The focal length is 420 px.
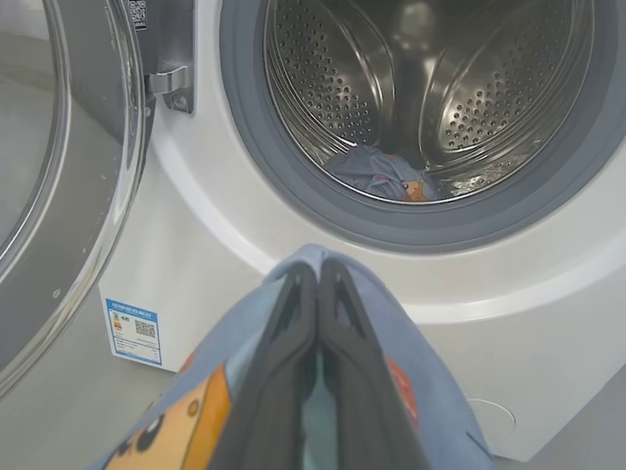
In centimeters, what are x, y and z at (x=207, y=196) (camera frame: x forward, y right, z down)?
(41.7, -10.6, -3.8)

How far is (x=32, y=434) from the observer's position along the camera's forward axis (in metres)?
0.519

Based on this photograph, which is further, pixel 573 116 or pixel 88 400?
pixel 88 400

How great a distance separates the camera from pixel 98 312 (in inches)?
24.55

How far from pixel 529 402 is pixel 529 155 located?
294 mm

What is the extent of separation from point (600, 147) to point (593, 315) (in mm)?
174

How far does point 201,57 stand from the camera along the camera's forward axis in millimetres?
338

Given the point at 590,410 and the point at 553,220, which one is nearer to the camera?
the point at 553,220

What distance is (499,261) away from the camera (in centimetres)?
40.8

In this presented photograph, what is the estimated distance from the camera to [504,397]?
0.495 m

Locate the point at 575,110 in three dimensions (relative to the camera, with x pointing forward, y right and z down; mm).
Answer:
(343, 227, -107)

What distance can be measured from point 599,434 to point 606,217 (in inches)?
18.24

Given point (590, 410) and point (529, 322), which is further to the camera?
point (590, 410)

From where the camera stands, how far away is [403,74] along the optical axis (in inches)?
24.75

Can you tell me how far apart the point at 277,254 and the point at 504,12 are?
0.431 meters

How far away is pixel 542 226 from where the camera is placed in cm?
38.0

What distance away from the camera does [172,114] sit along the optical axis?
1.218 feet

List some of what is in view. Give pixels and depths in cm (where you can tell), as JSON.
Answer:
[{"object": "blue bear-print garment", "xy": [185, 430]}, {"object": "steel drum", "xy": [433, 55], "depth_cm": 59.4}, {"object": "washing machine", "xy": [552, 310], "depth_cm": 40.7}]
